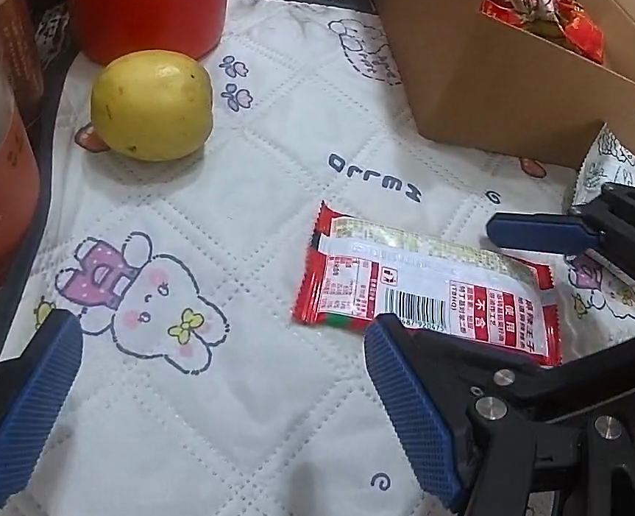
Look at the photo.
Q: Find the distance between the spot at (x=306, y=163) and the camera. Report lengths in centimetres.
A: 22.3 centimetres.
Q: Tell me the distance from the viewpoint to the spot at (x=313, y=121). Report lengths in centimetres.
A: 23.8 centimetres.
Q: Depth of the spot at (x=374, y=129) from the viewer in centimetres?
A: 24.7 centimetres.
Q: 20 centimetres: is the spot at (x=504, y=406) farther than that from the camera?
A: No.
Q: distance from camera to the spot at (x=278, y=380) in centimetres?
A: 17.0 centimetres.
